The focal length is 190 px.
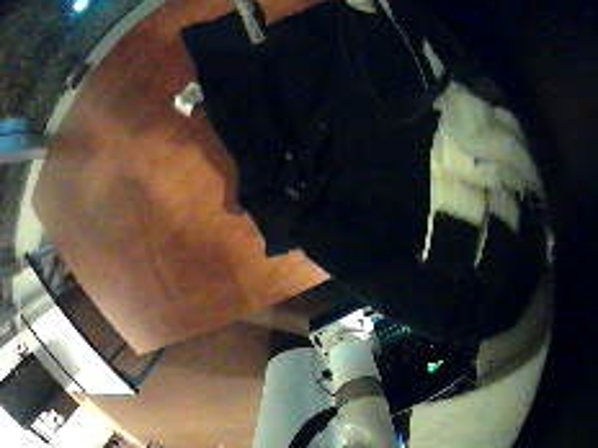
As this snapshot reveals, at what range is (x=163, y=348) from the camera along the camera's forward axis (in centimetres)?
67.4

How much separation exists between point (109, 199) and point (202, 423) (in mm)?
3118

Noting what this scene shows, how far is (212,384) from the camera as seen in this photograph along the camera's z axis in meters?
1.29

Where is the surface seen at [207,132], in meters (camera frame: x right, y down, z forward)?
(-0.122, -0.145, 0.266)

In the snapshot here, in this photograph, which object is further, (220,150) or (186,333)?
(186,333)

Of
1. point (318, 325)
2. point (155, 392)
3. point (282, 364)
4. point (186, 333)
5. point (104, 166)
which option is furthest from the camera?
point (155, 392)

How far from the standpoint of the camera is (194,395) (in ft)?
4.35

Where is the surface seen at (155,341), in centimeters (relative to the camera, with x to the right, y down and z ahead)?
(-33.5, 28.7, 32.2)

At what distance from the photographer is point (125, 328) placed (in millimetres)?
307

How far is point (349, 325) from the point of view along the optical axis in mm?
398

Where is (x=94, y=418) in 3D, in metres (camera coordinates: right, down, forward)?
(-5.332, 5.618, 1.350)

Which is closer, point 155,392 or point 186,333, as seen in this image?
point 186,333

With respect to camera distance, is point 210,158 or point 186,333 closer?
point 210,158

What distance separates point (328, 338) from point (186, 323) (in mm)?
318

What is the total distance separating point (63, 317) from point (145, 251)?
62.4cm

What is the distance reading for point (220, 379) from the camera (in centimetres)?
128.0

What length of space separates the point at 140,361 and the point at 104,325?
608 millimetres

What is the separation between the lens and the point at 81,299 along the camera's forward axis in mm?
1040

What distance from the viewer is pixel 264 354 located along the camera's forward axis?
1.23m

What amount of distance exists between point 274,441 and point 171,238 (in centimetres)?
98.2

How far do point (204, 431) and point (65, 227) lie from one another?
11.077 ft

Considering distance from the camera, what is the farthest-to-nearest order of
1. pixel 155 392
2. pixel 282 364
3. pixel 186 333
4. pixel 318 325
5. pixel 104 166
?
pixel 155 392 > pixel 282 364 > pixel 318 325 > pixel 186 333 > pixel 104 166

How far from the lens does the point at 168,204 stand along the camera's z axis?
0.28 metres
